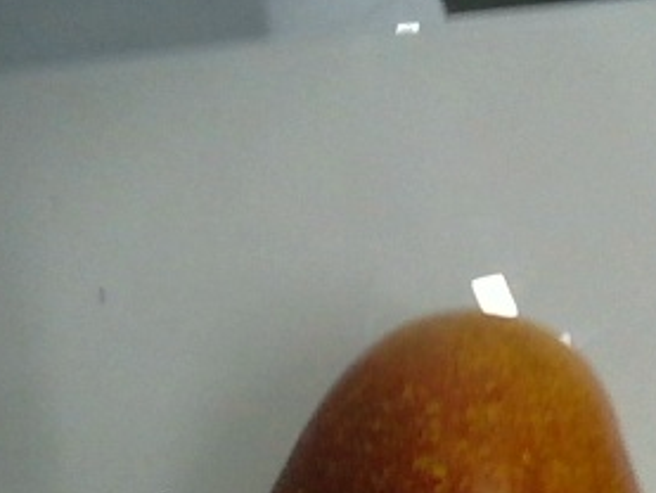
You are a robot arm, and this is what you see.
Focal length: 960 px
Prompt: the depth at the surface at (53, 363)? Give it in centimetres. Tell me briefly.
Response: Roughly 19 cm from the viewpoint.

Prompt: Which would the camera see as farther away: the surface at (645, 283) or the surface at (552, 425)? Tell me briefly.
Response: Looks like the surface at (645, 283).

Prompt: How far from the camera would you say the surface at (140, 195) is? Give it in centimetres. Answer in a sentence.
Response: Its depth is about 22 cm.

